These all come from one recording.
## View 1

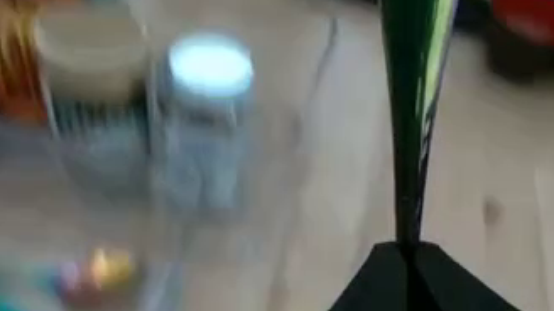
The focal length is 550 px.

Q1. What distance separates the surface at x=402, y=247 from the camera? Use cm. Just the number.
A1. 10.0

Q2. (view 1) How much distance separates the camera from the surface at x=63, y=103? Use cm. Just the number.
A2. 31.8

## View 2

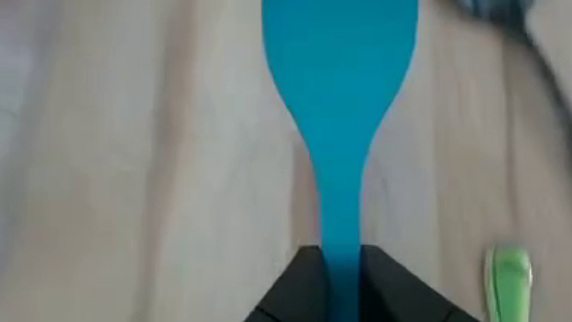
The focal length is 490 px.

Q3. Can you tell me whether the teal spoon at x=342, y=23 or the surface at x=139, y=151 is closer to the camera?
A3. teal spoon at x=342, y=23

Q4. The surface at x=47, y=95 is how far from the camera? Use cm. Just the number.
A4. 16.9

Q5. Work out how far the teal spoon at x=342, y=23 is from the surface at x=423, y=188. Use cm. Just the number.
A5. 7.3

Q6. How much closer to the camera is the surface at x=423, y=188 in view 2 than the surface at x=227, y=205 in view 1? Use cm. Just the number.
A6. 22.3

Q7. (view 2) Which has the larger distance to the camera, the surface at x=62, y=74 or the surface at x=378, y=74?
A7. surface at x=62, y=74

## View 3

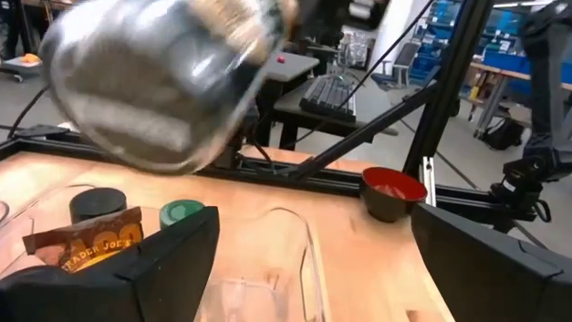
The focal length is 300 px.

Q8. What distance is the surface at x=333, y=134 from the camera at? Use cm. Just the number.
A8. 81.5

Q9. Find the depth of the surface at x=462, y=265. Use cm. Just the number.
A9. 8.0

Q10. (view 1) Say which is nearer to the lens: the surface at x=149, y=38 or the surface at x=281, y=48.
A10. surface at x=149, y=38

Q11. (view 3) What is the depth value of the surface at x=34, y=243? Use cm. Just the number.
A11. 21.7

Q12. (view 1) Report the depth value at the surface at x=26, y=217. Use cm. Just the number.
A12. 35.5

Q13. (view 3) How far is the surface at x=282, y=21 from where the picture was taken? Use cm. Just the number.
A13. 15.4

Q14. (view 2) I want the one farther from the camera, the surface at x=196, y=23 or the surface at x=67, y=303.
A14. surface at x=196, y=23

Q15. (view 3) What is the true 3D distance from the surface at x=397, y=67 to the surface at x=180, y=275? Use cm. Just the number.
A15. 427.8

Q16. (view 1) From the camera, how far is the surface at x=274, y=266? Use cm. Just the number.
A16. 35.1

